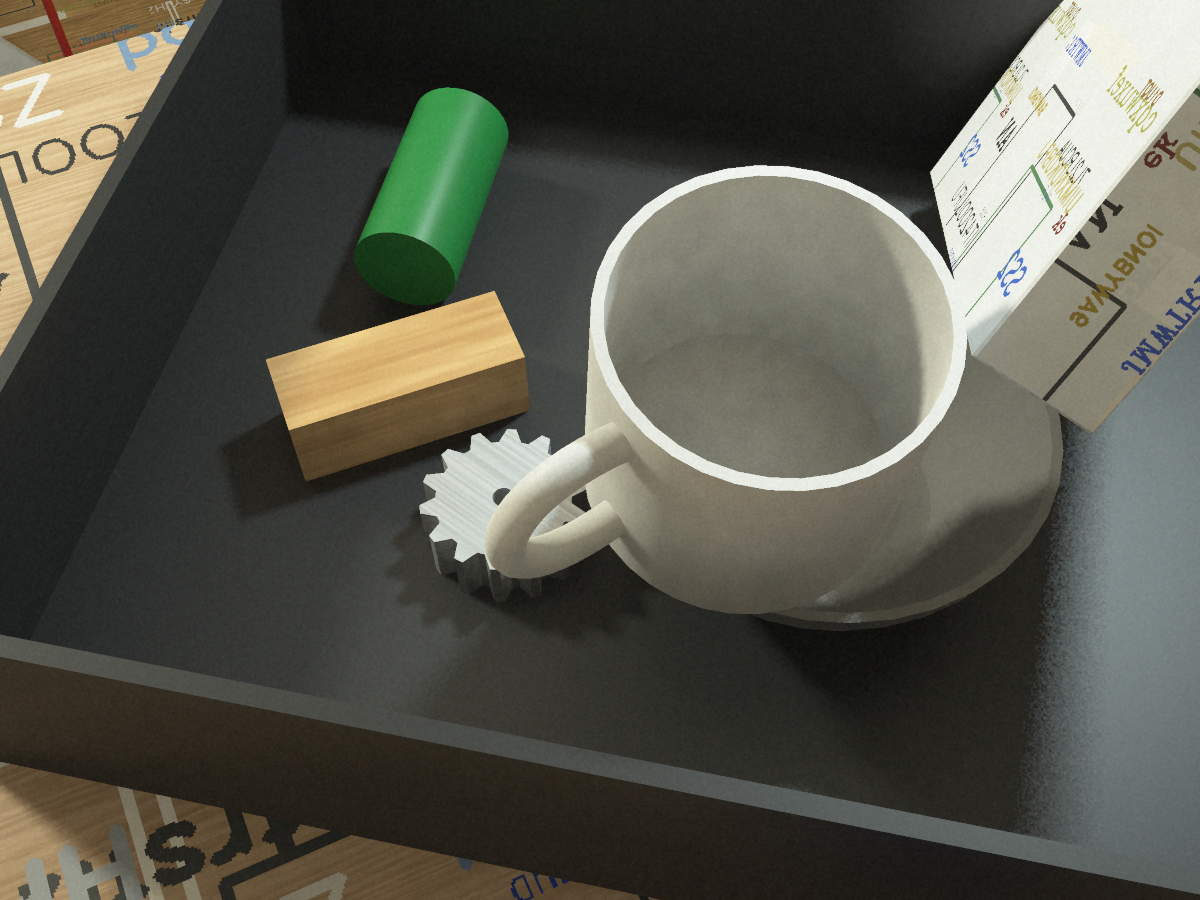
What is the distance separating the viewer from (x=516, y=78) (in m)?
0.56

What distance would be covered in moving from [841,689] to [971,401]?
0.10 metres

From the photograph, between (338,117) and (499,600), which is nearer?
(499,600)

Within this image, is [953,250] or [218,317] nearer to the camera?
[953,250]

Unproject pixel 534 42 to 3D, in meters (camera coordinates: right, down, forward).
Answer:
(-0.024, -0.151, 0.549)

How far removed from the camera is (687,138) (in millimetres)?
556

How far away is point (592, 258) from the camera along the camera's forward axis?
1.714ft

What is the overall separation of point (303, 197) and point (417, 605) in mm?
179

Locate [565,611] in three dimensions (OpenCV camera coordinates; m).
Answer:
(-0.010, 0.048, 0.441)

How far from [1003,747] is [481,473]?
0.17m

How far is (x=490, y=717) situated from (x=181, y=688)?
0.331 ft

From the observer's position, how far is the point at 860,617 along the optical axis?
38.8 centimetres

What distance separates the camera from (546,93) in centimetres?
56.8

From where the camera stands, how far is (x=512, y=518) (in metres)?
0.33

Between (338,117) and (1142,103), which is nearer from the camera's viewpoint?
(1142,103)

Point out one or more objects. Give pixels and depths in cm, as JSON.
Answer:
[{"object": "mug", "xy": [749, 379], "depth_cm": 41.5}, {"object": "cylinder", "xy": [432, 197], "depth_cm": 49.4}]

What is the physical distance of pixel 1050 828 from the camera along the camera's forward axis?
1.309 ft

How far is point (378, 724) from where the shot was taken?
343 millimetres
